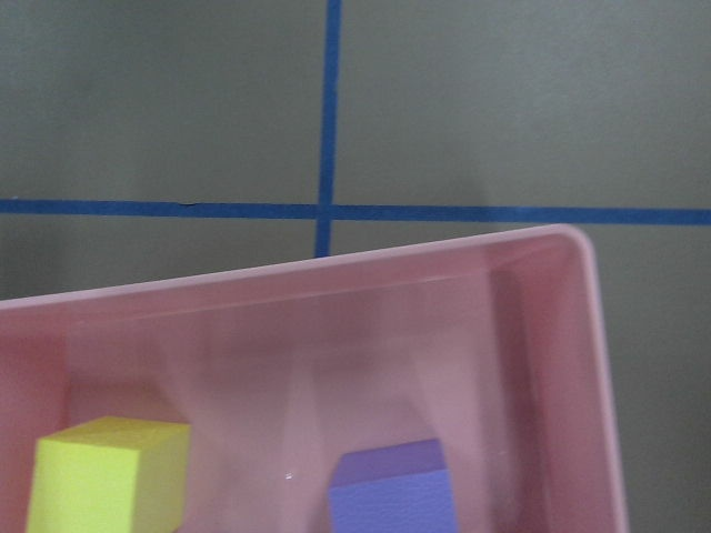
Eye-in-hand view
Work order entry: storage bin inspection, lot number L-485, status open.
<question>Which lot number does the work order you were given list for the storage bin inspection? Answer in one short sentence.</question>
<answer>The work order lists lot number L-485.</answer>
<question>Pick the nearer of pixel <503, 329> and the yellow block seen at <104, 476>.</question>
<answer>The yellow block seen at <104, 476></answer>
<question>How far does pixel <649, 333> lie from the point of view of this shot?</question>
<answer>About 31.8 centimeters</answer>
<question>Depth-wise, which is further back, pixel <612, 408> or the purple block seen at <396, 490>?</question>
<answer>Pixel <612, 408></answer>
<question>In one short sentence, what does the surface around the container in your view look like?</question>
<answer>It is a plain grey surface marked with crossing lines of blue tape.</answer>
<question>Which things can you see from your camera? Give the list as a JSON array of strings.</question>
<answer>["pink bin", "yellow block", "purple block", "blue tape lines"]</answer>
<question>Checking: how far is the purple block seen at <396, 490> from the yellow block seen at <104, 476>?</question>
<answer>About 15.2 centimeters</answer>
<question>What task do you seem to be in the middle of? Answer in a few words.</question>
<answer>Sorting blocks with a bin</answer>
